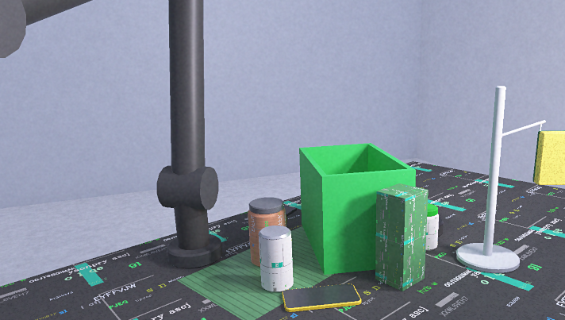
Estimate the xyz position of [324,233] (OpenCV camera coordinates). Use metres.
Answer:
(0.088, 0.156, 0.928)

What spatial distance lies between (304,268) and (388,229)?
0.223 metres

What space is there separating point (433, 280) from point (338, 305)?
0.225 m

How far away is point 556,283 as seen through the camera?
2.866 ft

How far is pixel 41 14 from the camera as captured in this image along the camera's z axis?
575 mm

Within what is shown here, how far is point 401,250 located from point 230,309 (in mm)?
348

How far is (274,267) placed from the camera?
86.9cm

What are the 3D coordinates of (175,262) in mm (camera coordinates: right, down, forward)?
(-244, 235, 1009)

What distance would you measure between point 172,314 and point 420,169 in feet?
4.010

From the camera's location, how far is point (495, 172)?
925 millimetres

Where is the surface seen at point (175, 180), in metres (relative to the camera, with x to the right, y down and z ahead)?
(-0.237, 0.046, 0.984)

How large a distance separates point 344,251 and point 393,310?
0.569 ft

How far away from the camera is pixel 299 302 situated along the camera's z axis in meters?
0.833

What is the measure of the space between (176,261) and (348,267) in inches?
15.35

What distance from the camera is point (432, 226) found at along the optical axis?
1021 mm

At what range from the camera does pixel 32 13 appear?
1.819 ft

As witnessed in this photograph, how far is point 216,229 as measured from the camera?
4.031 ft

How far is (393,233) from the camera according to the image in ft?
2.819
